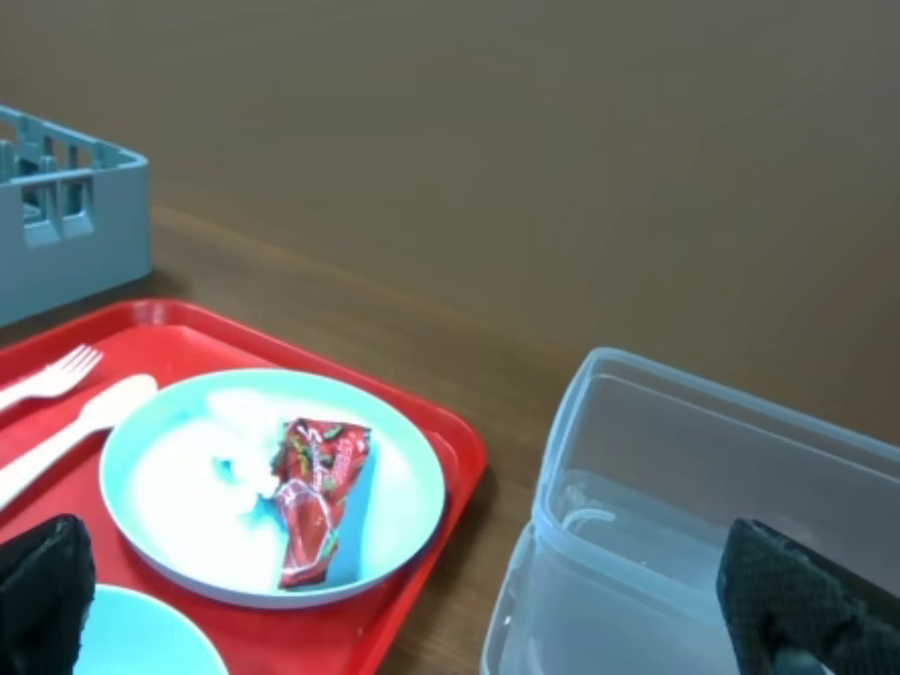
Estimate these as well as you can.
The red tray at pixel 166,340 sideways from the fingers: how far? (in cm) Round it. left: 18
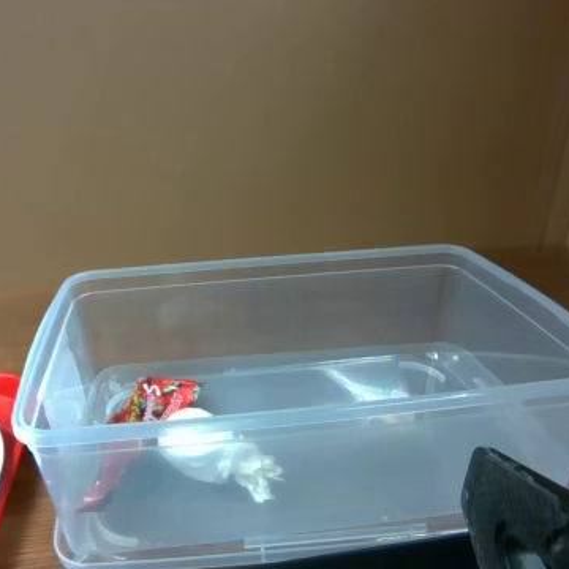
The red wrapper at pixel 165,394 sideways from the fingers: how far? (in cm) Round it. left: 4
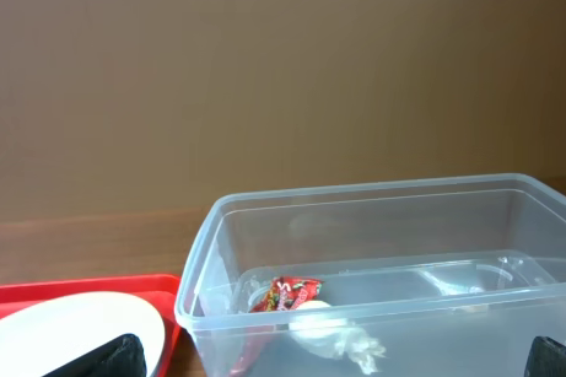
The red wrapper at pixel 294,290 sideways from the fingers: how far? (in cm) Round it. left: 4
